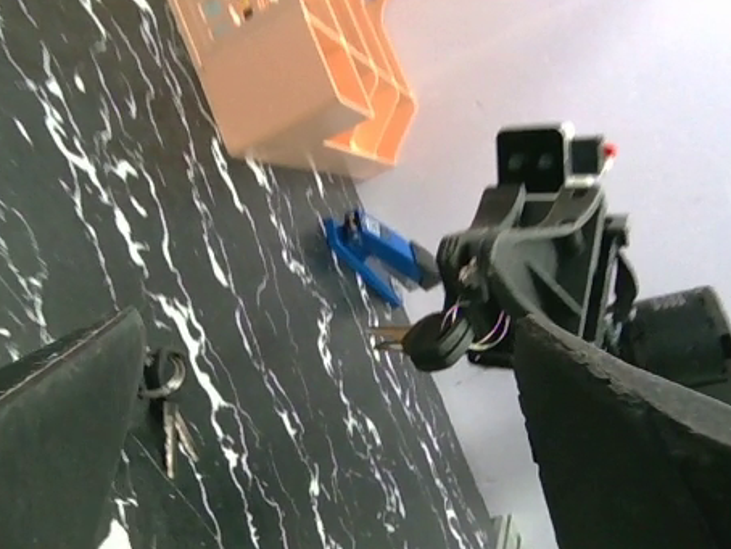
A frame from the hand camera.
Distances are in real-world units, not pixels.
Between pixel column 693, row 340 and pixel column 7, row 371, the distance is 353 millimetres.
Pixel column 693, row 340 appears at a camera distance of 360 millimetres.
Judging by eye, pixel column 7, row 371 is 103 millimetres from the camera.
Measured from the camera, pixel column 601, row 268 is 333 millimetres away.
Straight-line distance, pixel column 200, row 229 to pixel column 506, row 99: 448 millimetres.
